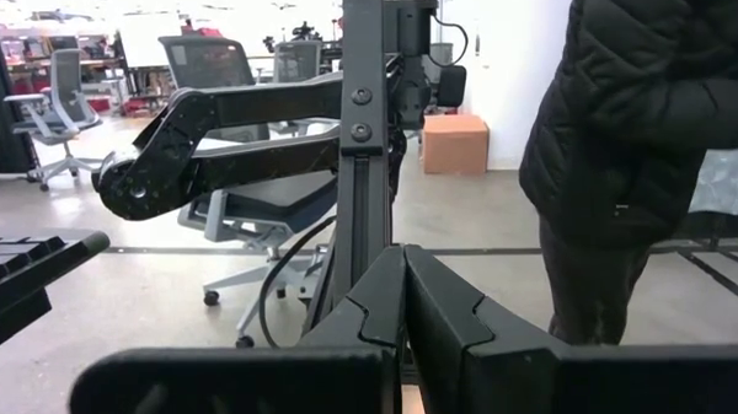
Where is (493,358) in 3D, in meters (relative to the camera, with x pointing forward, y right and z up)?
(0.053, 0.017, -0.020)

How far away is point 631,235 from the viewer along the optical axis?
66.4 centimetres

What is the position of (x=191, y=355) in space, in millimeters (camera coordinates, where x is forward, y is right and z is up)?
(34, -15, -13)

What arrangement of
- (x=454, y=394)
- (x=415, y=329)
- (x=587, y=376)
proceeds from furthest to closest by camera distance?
(x=415, y=329) > (x=454, y=394) > (x=587, y=376)

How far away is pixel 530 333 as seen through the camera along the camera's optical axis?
0.061 meters

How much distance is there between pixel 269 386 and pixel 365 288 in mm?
44

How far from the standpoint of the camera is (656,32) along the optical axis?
0.512 meters

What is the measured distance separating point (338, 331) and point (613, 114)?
24.71 inches

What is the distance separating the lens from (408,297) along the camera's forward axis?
90 mm

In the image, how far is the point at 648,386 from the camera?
0.112 feet

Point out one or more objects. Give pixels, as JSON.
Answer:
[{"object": "person", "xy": [646, 141]}]

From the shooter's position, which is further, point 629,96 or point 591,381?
point 629,96

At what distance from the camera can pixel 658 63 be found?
51.9 centimetres

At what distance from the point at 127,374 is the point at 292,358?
0.014 m

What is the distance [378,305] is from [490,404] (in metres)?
0.026

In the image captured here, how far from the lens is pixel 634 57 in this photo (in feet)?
1.727

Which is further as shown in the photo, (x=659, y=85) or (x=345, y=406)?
(x=659, y=85)

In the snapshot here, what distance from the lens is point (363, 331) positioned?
62 mm
